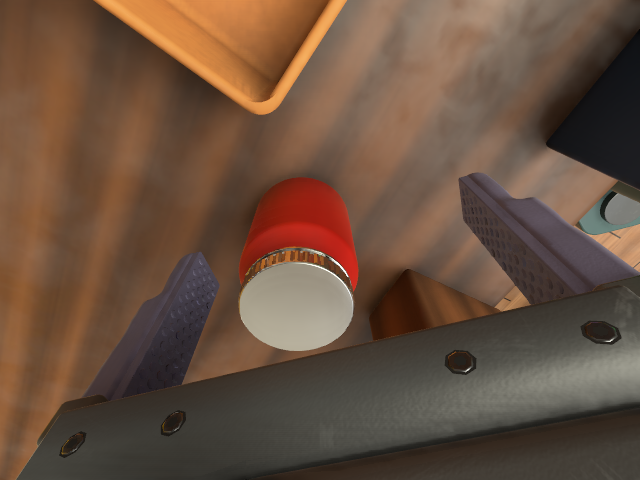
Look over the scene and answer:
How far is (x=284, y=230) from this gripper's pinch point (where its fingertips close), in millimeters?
33

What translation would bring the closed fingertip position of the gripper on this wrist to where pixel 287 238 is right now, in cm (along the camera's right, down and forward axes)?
(-2.0, 0.1, 2.3)

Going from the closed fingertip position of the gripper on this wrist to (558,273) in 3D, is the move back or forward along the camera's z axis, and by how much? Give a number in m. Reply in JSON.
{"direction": "back", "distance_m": 0.070}

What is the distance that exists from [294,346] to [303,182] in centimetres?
10.3

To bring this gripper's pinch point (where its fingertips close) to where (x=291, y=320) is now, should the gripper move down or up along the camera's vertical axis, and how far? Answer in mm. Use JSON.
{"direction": "down", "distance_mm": 41}

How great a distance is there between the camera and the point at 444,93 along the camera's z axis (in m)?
0.217

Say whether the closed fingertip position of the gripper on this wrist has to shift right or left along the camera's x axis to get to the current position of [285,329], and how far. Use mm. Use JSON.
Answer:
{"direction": "left", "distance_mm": 21}

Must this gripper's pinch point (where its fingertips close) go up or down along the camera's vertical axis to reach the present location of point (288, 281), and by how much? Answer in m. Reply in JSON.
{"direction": "down", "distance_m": 0.021}

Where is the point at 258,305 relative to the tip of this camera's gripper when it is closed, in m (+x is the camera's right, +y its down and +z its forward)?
(-0.033, 0.033, 0.016)

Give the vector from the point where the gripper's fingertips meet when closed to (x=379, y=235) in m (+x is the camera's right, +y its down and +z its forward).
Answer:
(0.040, -0.001, 0.113)

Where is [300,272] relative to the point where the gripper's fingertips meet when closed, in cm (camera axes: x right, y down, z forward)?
(-1.3, 1.7, 0.7)

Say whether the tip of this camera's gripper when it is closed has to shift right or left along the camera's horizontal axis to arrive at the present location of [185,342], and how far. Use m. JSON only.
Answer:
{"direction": "left", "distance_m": 0.051}

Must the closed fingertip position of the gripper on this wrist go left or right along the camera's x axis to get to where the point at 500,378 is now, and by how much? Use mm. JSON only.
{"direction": "right", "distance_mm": 22}

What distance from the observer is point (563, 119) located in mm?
226

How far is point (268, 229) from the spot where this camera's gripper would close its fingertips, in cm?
4.1

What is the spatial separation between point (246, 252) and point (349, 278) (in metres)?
0.055

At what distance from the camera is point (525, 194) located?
9.89 inches

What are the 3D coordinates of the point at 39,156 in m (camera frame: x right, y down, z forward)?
(-0.183, -0.055, 0.233)

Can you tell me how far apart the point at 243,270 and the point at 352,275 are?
0.189 feet

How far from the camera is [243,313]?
17.1 cm
